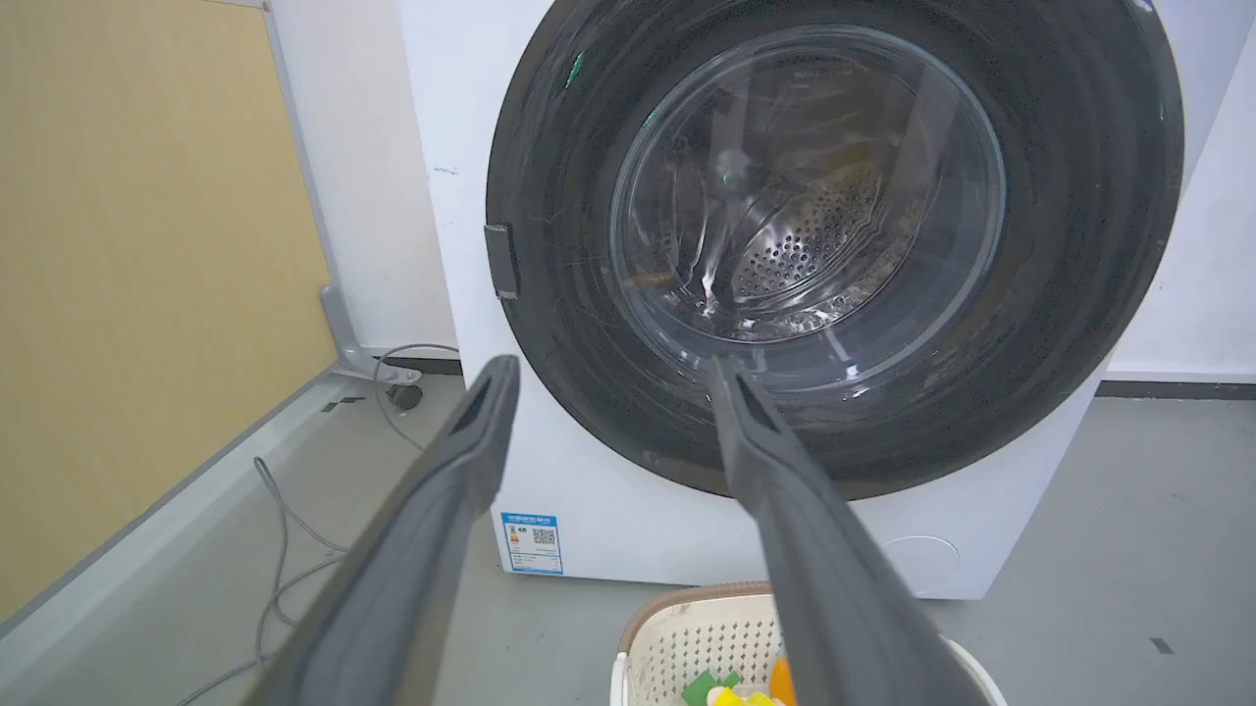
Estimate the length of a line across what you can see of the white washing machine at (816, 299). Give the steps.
True size ≈ 55.1 cm
Opposite edges: (450, 299), (1140, 299)
Apparent size = 1140 − 450 = 690 px
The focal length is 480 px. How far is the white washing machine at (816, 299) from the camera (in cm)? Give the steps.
Distance from the camera = focal length × true size / apparent size = 480 × 55.1 / 690 = 38.3 cm
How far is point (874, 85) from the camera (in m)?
0.353
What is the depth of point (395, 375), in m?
1.077
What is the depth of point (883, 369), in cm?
43.7
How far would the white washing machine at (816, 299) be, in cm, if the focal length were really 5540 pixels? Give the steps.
Distance from the camera = focal length × true size / apparent size = 5540 × 55.1 / 690 = 442.4 cm
